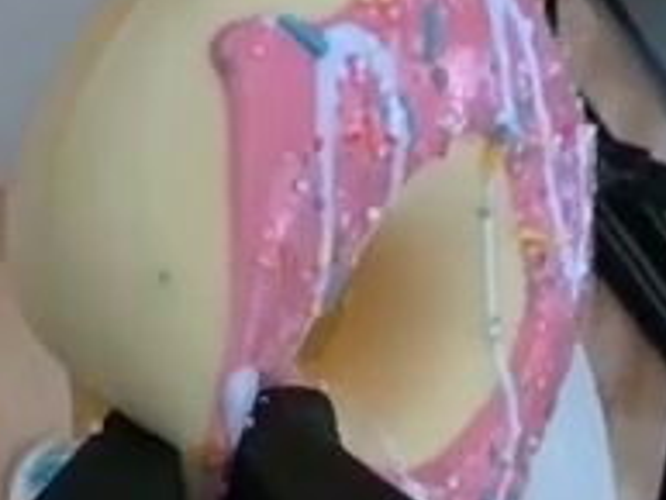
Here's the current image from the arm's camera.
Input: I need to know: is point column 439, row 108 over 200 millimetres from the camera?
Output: no
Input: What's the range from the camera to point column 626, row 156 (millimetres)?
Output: 709 millimetres
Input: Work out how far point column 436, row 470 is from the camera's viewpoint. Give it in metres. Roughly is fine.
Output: 0.13 metres
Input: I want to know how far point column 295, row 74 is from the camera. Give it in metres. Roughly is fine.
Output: 0.10 metres
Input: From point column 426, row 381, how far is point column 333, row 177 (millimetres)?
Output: 35 millimetres
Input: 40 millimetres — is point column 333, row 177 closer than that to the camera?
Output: no
